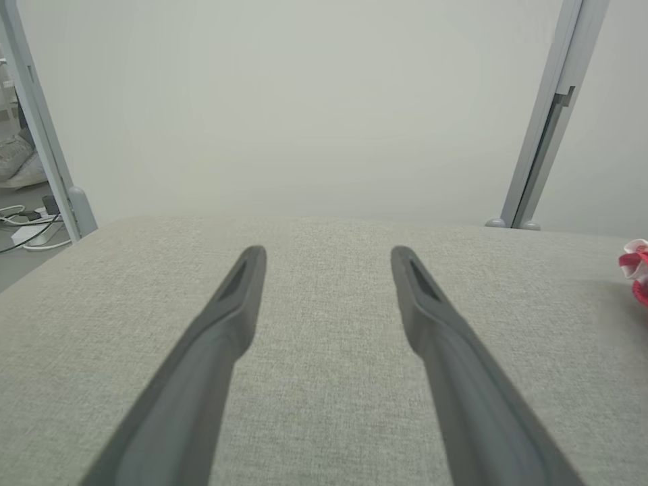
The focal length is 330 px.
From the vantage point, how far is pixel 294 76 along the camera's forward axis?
60.1cm

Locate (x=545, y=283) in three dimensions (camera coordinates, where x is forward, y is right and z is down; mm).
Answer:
(285, 197, 36)

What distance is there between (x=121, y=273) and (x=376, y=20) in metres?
0.532

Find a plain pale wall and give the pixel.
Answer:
(312,101)

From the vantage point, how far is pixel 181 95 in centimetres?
65.6

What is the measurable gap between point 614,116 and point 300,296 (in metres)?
0.655

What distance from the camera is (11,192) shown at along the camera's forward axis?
4.747ft

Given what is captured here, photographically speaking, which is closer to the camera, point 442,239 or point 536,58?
point 442,239

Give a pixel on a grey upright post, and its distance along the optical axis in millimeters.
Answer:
[548, 121], 581 millimeters

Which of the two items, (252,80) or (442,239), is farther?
(252,80)

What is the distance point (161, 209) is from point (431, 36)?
2.267 ft

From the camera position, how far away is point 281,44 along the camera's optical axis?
1.893ft

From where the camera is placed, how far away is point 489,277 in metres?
0.295

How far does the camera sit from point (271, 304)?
0.880 ft

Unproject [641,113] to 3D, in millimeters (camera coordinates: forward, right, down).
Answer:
(533, 558, -227)

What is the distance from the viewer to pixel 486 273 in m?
0.302

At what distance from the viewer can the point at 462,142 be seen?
0.612 meters

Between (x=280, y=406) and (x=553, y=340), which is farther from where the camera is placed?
(x=553, y=340)

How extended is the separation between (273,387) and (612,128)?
2.343 feet
